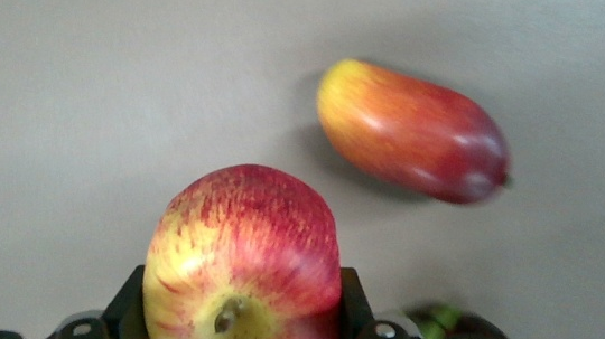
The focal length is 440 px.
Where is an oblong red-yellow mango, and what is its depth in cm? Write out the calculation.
Pixel: (411, 131)
Edges: (316, 101), (509, 165)
Size in pixels = √((509 − 316)² + (165 − 101)²) = 203 px
Real size ≈ 11.6 cm
Distance from the camera = focal length × real size ÷ size in pixels = 440 × 11.6 ÷ 203 = 25.1 cm
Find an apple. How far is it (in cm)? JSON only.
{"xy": [243, 272], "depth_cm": 12.2}
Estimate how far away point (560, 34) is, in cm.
27.7
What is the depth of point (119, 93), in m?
0.30
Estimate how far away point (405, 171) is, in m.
0.24
